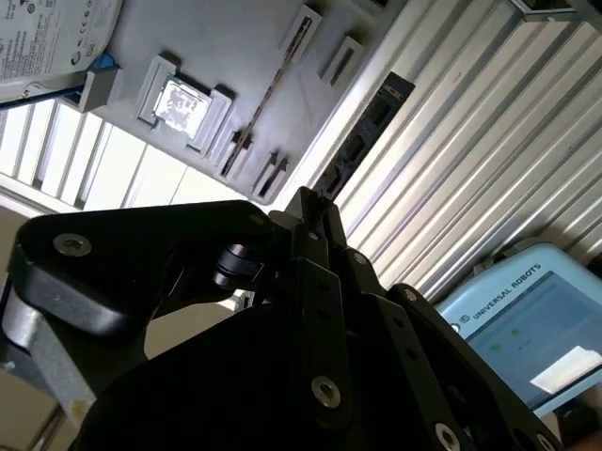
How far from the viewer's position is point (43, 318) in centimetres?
6.7

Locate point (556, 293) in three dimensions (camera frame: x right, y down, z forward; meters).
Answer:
(0.246, 0.066, 0.354)

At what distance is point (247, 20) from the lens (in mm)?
271

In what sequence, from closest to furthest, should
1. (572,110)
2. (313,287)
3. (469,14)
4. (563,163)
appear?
(313,287)
(469,14)
(572,110)
(563,163)

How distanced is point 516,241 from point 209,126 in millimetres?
311

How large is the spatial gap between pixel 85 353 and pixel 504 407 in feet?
0.28

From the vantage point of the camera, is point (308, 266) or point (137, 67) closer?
point (308, 266)

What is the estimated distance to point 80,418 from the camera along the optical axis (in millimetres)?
61

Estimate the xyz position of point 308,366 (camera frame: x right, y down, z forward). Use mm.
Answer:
(1, 25, 65)

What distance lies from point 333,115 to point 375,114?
0.570 feet

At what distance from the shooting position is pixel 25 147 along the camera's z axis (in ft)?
1.07

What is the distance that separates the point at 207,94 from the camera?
11.62 inches

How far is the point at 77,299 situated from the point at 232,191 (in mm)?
284

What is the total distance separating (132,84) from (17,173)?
151mm

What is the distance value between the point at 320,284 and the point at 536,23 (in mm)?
300

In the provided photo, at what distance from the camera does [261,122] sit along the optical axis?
306mm

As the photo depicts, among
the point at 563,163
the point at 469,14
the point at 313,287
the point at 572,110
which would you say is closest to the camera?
the point at 313,287

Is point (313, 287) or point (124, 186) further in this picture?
point (124, 186)

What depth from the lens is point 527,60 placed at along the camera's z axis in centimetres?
28.7

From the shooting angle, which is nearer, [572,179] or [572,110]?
[572,110]

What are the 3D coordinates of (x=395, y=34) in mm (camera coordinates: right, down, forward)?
(72, -144, 279)

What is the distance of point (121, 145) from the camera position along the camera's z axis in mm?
325

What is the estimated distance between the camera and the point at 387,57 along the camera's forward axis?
0.29 m
